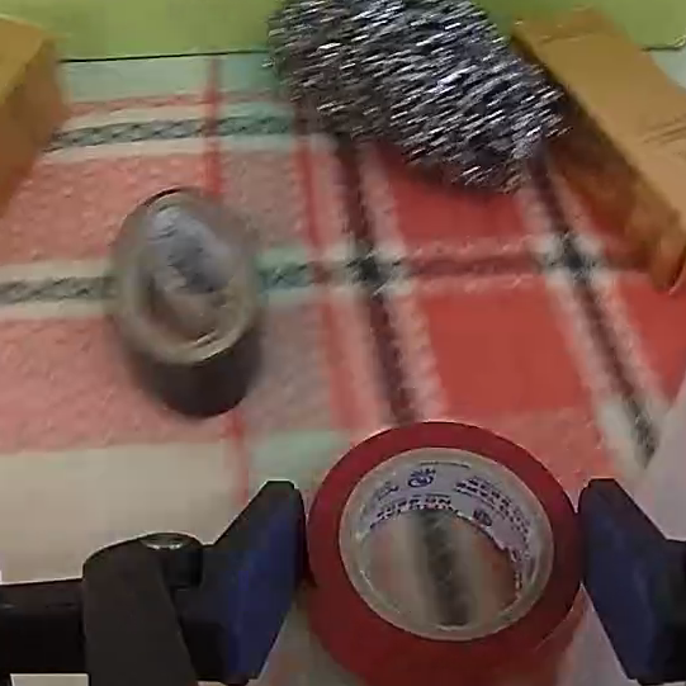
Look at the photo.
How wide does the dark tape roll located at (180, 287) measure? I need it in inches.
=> Around 1.2 in, I'd say.
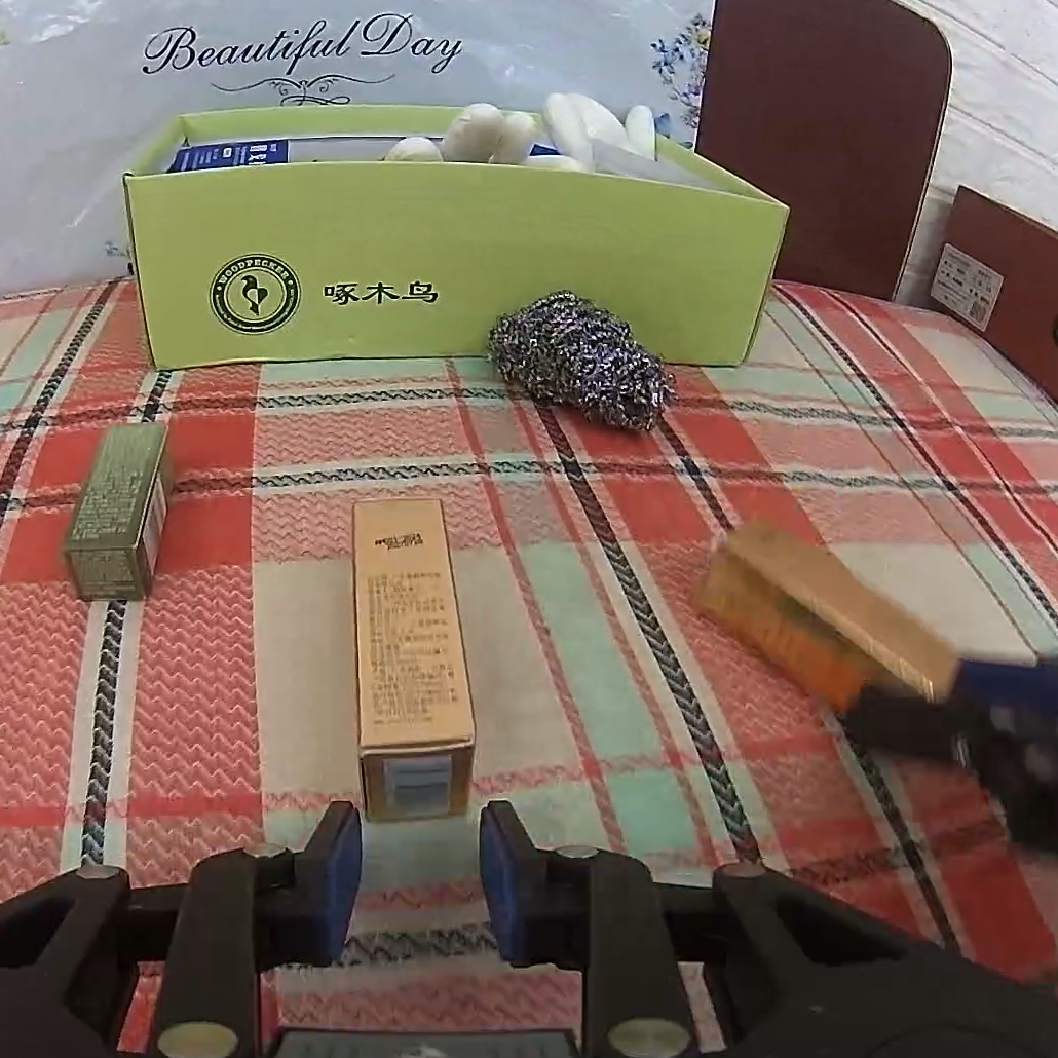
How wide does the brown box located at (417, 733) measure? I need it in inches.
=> Around 0.9 in, I'd say.
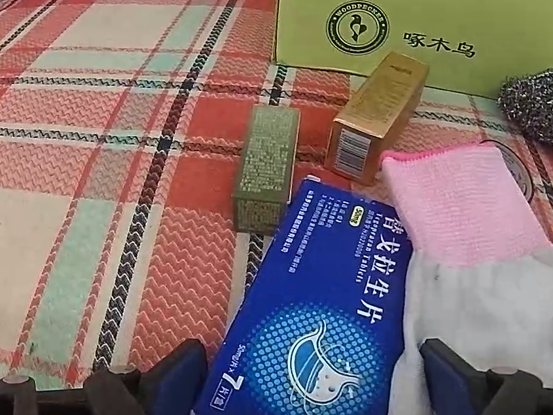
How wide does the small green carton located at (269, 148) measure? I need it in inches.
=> Around 0.9 in, I'd say.
